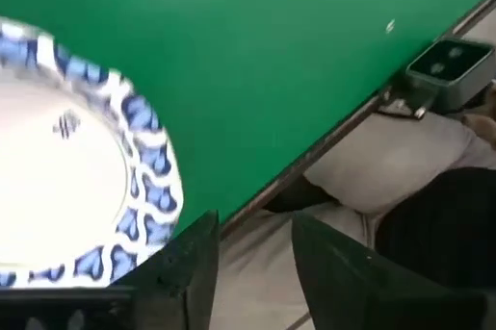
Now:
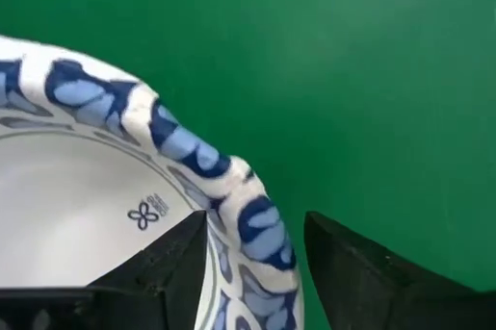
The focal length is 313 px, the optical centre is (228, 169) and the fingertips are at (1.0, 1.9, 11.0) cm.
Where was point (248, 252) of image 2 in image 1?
[135, 128]
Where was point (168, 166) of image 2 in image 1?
[71, 87]
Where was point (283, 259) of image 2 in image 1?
[153, 126]
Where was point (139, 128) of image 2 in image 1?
[48, 65]
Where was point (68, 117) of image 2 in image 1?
out of view
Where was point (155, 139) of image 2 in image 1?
[60, 69]
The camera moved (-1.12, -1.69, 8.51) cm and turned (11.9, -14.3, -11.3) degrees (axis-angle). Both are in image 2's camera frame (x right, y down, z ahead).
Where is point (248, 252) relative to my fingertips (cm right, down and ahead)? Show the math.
Same point in image 1: (135, 128)
Lens distortion: small
Corrected for the turn = (135, 128) rotated by (-11.9, 14.3, 11.3) degrees = (219, 184)
Shift in y = 184 - 252 = -68 px
Pixels from centre = 184 - 169 = 15 px
Depth = (focal length * move down - pixels from centre * move ahead) / shift = (313 * (-1.69) - 15 * 8.51) / (-68) = (-528.97 - 127.65) / (-68) = -656.62 / (-68) = 9.7 cm
Right of the camera = (x - centre x) * depth / focal length = (248 - 228) * 9.7 / 313 = 0.6 cm
Down from the camera = (y - centre y) * depth / focal length = (252 - 169) * 9.7 / 313 = 2.6 cm
From the fingertips = (right, down, depth) - fingertips = (0.6, 2.6, 9.7) - (1.0, 1.9, 11.0) = (-0.4, 0.7, -1.3) cm
Between the fingers? yes
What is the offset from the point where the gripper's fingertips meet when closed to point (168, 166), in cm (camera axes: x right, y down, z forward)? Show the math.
Same point in image 1: (71, 87)
Lens distortion: small
Corrected for the turn = (71, 87) rotated by (-11.9, 14.3, 11.3) degrees = (174, 139)
Shift in y = 139 - 166 = -27 px
Pixels from centre = 139 - 169 = -30 px
Depth = (focal length * move down - pixels from centre * move ahead) / shift = (313 * (-1.69) - (-30) * 8.51) / (-27) = (-528.97 - (-255.3)) / (-27) = -273.67 / (-27) = 10.1 cm
Right of the camera = (x - centre x) * depth / focal length = (168 - 228) * 10.1 / 313 = -1.9 cm
Down from the camera = (y - centre y) * depth / focal length = (166 - 169) * 10.1 / 313 = -0.1 cm
From the fingertips = (right, down, depth) - fingertips = (-1.9, -0.1, 10.1) - (1.0, 1.9, 11.0) = (-2.9, -2.0, -0.9) cm
Between the fingers? no
